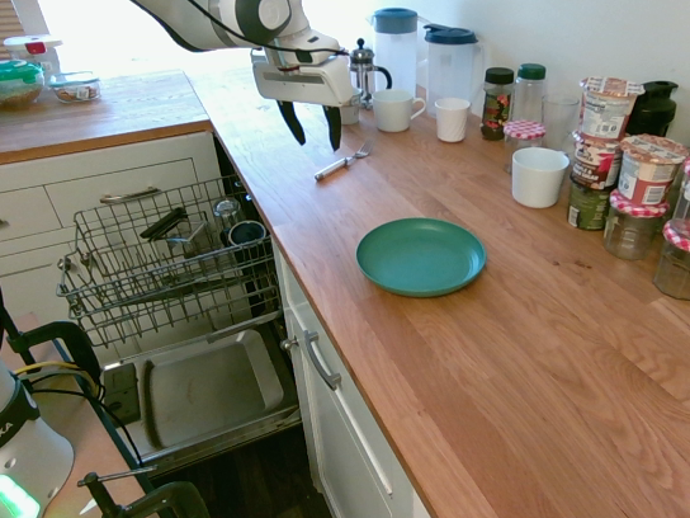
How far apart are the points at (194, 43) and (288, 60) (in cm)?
14.1
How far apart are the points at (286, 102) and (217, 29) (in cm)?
22.1
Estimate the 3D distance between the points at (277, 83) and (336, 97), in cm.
13.5
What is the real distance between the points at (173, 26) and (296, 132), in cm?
28.6
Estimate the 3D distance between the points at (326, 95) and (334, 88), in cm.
3.0
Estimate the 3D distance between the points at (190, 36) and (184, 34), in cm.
1.0
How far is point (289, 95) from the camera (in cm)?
87.8
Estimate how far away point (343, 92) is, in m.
0.819
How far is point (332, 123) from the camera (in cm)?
87.7
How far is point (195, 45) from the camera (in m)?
0.736
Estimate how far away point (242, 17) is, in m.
0.672
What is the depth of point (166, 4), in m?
0.690
